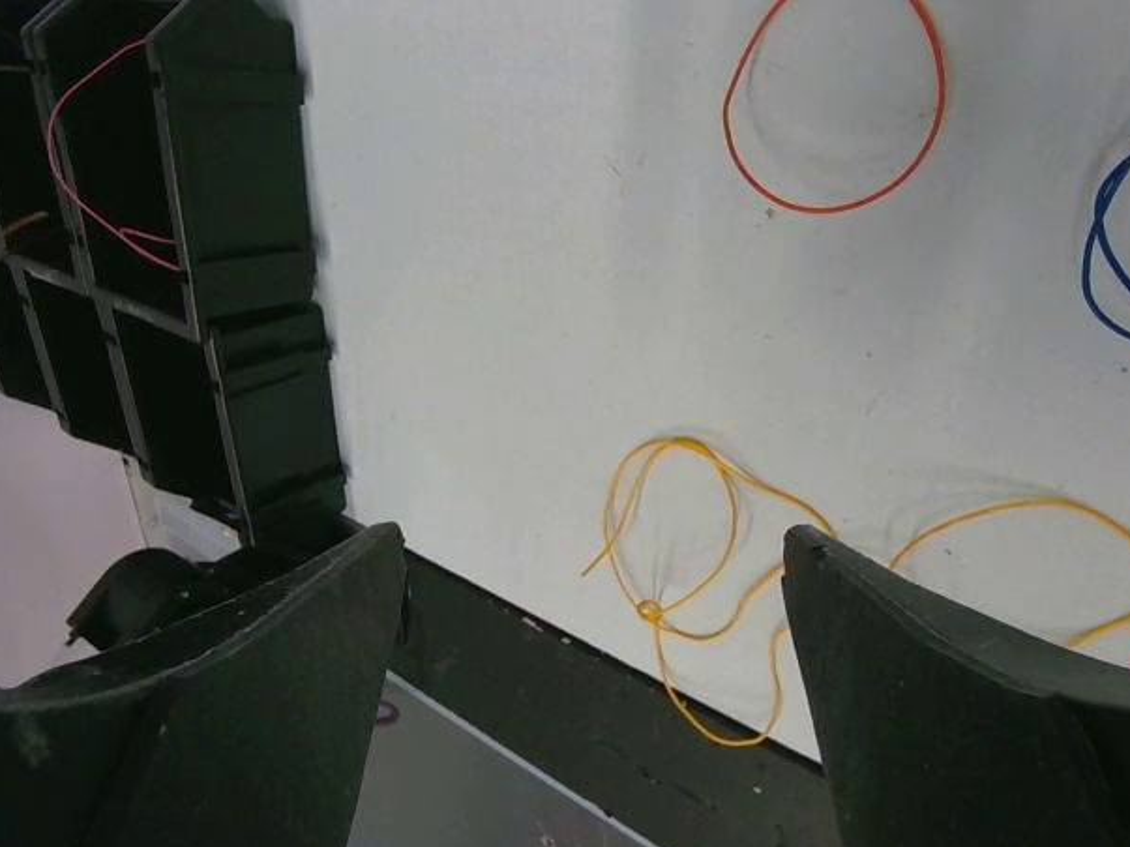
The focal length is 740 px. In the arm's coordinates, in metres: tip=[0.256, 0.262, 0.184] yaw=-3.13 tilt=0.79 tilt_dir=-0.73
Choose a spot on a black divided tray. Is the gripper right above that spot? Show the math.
Black divided tray: pixel (186, 364)
Where the gripper would land: (858, 362)
Error right in the image ≈ -0.423 m
Error up in the image ≈ -0.053 m
Image right, in the arm's axes = (cos(yaw), sin(yaw)) = (cos(-3.13), sin(-3.13)) = (-1.000, -0.012)
Image up, in the arm's axes = (-sin(yaw), cos(yaw)) = (0.012, -1.000)
Move = error right * image right + error up * image up = -0.423 * (-1.000, -0.012) + (-0.053) * (0.012, -1.000) = (0.422, 0.058) m
Target = tip + move = (0.256, 0.262) + (0.422, 0.058) = (0.678, 0.320) m
Length of the move = sqrt(0.422^2 + 0.058^2) = 0.426 m
Lined up (within 0.02 m)? 0.426 >= 0.02, so no
